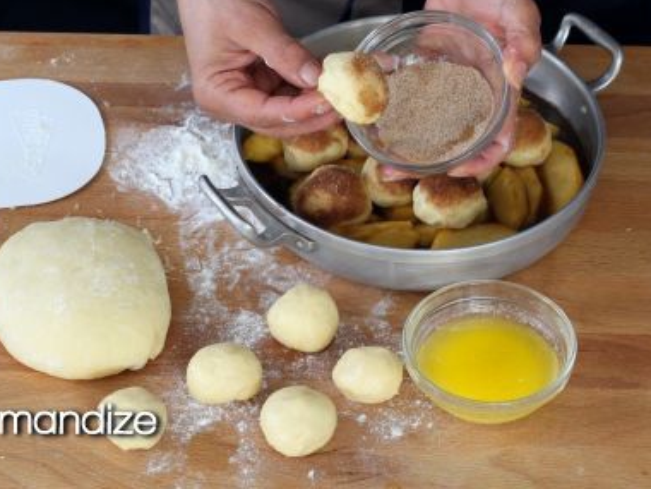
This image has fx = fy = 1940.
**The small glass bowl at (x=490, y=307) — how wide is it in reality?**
Approximately 0.12 m

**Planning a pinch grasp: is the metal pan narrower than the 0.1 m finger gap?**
Nope

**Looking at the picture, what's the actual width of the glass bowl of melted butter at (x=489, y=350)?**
Approximately 0.12 m

